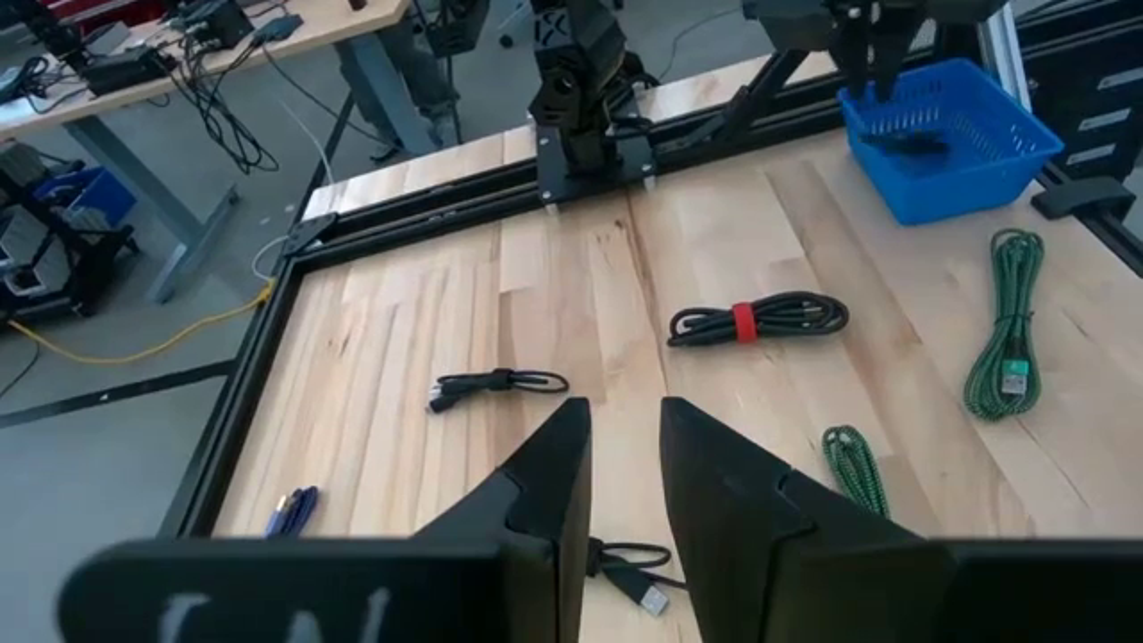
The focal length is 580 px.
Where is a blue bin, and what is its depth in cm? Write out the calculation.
Position in the image: (104, 195)
Opposite edges: (54, 176), (130, 207)
Size in the image = sqrt((130 - 54)^2 + (207 - 176)^2) = 82 px
Physical size ≈ 37.5 cm
Distance from the camera = focal length * physical size / size in the image = 580 * 37.5 / 82 = 265.2 cm
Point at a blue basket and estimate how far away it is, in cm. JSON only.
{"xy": [951, 100], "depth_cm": 52.7}
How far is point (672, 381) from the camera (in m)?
0.45
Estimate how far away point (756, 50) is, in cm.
234.4
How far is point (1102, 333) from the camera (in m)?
0.38
